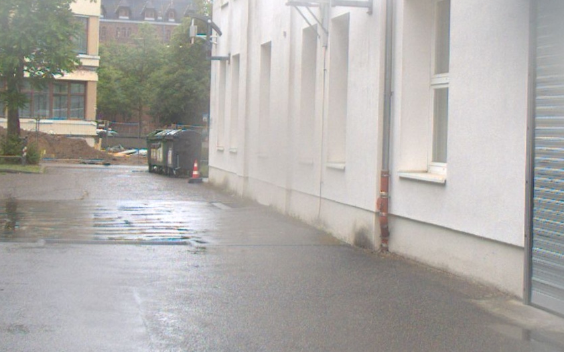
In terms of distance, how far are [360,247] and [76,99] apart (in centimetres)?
5923

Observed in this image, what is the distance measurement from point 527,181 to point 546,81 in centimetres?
100

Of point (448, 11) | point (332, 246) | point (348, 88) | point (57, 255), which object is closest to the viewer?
point (57, 255)

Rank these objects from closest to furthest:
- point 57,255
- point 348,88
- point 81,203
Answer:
1. point 57,255
2. point 348,88
3. point 81,203

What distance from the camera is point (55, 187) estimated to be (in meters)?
27.4

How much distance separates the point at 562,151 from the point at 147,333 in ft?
13.7

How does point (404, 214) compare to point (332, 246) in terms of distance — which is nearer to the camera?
point (404, 214)

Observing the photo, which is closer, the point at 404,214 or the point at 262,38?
the point at 404,214

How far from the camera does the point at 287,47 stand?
67.3 feet

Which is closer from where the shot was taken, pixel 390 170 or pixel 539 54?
pixel 539 54

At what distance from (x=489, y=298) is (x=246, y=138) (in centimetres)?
1416

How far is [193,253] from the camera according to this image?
14342 mm

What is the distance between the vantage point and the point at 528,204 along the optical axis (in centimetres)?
1069

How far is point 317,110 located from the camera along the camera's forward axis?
1844cm

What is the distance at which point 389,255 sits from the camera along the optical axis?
1461cm

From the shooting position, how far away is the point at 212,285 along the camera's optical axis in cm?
1130

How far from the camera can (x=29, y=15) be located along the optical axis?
3827 cm

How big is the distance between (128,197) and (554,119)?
623 inches

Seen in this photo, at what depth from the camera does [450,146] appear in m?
12.6

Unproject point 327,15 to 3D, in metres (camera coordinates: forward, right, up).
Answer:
(17.74, 0.74, 2.52)

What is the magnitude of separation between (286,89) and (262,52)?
3.19 m

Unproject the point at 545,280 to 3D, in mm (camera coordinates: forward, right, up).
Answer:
(10352, 2491, -935)

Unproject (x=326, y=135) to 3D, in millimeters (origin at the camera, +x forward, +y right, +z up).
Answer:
(17835, 736, 636)
